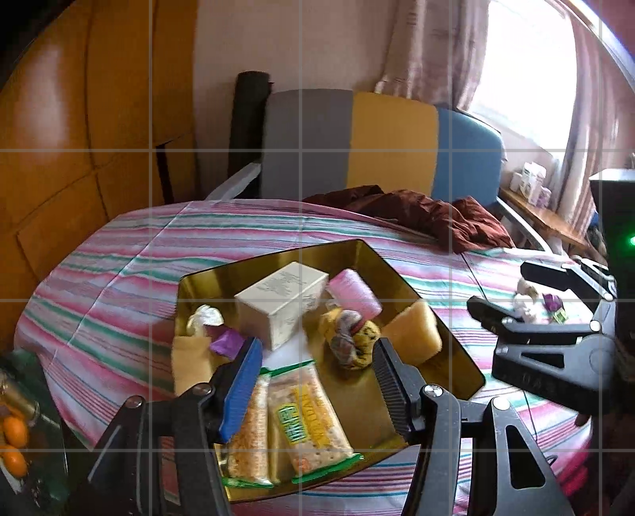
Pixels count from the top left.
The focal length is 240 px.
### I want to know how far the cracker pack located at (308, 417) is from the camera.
around 18.1 cm

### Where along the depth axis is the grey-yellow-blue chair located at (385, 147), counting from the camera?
around 87.7 cm

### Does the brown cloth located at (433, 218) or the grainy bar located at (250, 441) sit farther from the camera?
the brown cloth

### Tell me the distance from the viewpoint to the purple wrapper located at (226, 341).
around 21.5 cm

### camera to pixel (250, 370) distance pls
around 10.2 cm

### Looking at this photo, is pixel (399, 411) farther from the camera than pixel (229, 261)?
no

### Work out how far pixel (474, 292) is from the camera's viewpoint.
around 36.6 cm

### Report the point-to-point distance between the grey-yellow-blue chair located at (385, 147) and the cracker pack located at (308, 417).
around 100.1 cm

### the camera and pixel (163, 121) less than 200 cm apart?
yes

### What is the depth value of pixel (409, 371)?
around 8.9 cm

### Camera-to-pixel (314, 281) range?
around 26.8 cm

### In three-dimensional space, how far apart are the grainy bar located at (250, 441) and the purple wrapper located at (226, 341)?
around 9.6 cm

